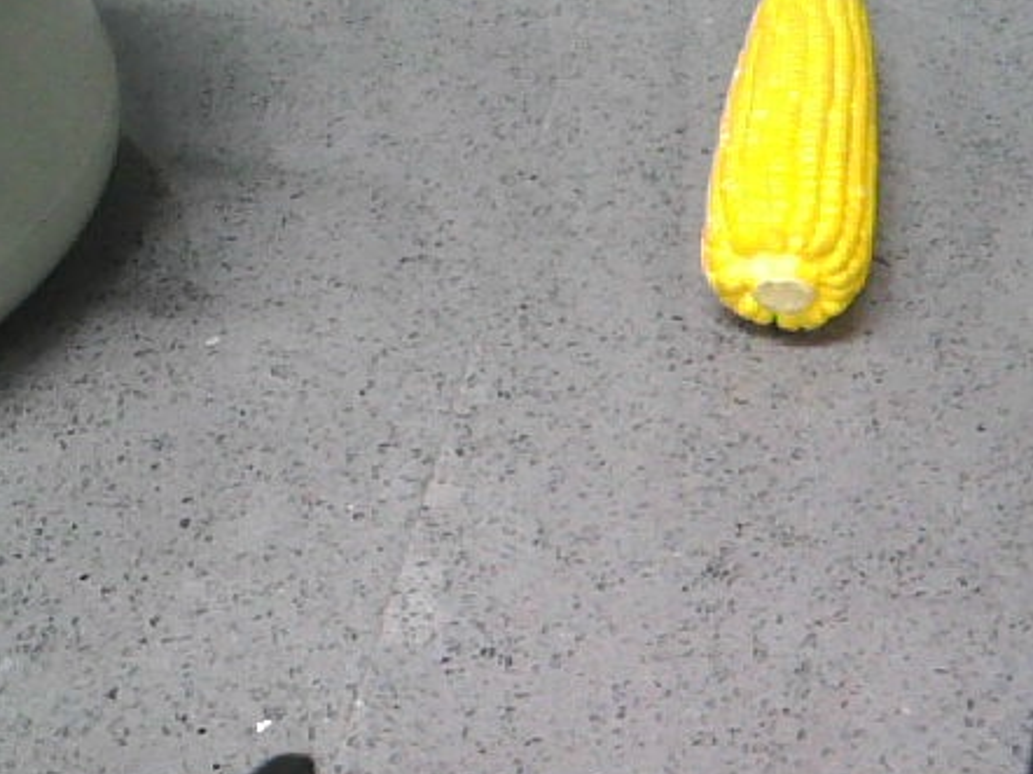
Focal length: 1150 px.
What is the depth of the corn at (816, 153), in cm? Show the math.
Physical size ≈ 4.9 cm
Opposite edges: (718, 141), (876, 161)
Size in pixels = √((876 − 718)² + (161 − 141)²) = 159 px
Depth = focal length × physical size ÷ size in pixels = 1150 × 4.9 ÷ 159 = 35.4 cm
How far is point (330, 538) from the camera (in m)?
0.315
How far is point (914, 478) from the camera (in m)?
0.328
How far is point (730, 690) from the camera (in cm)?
28.9
